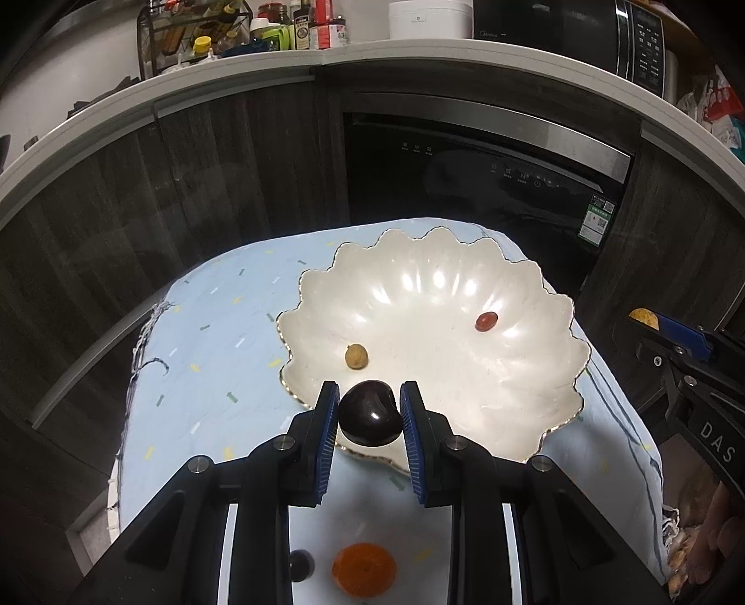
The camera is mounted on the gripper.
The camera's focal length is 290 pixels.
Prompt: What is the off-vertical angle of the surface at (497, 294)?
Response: approx. 40°

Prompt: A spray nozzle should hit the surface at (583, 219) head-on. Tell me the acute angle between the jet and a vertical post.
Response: approx. 88°

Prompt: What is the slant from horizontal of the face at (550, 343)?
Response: approx. 60°

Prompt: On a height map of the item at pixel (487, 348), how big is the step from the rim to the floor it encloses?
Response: approx. 6.1 centimeters

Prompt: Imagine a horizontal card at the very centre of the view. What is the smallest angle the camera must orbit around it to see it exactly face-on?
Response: approx. 46°

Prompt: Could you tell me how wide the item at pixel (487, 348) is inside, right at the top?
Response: approx. 27.1 centimeters

